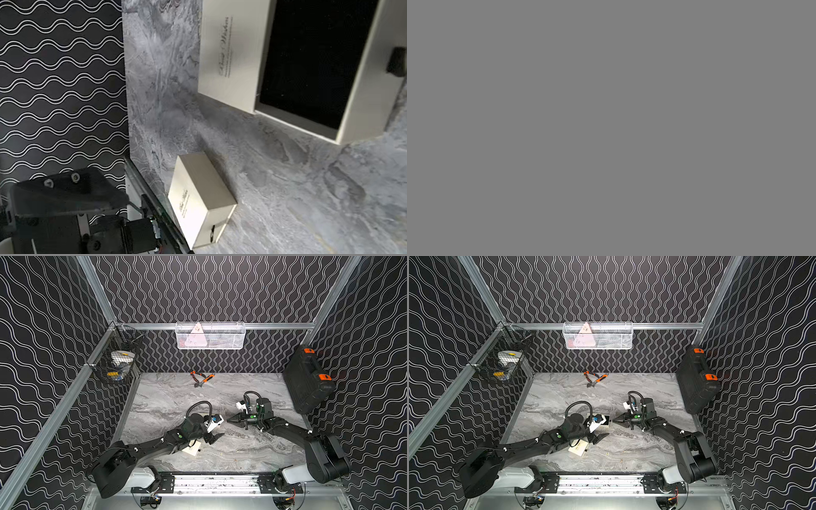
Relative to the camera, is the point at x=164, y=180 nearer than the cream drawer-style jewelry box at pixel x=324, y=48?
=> No.
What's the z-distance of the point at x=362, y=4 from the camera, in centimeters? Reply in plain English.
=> The point at x=362, y=4 appears at a camera distance of 15.1 cm.
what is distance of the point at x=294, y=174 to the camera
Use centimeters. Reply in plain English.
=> The point at x=294, y=174 sits 22.3 cm from the camera.
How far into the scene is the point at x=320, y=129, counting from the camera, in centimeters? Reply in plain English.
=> The distance from the camera to the point at x=320, y=129 is 16.9 cm.
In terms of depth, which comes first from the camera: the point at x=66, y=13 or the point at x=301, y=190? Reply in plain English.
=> Of the point at x=66, y=13 and the point at x=301, y=190, nearest the camera position is the point at x=301, y=190.
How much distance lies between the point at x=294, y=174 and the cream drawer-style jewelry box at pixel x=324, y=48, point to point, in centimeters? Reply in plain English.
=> The point at x=294, y=174 and the cream drawer-style jewelry box at pixel x=324, y=48 sit about 9.0 cm from each other.
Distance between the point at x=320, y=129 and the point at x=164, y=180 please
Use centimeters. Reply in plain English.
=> The vector from the point at x=320, y=129 to the point at x=164, y=180 has a length of 35.1 cm.
